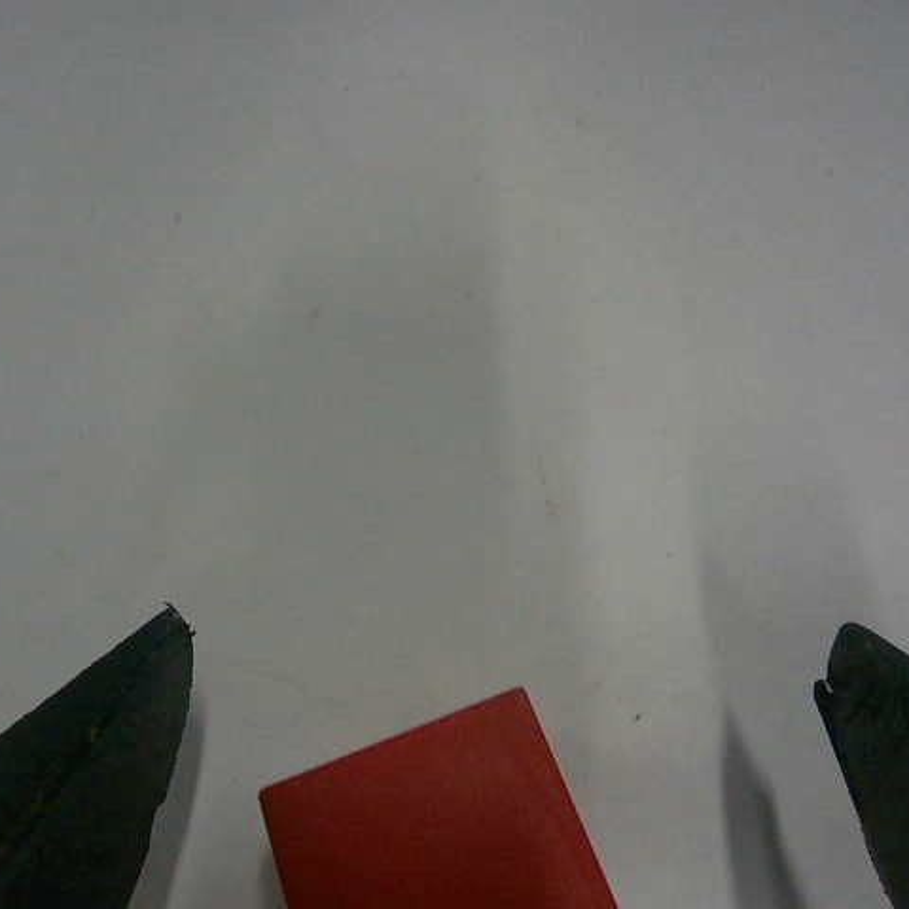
[request] How far are the tips of the gripper jaws from the magnetic block at pixel (434, 813)? Round it.
[reply] 1 in
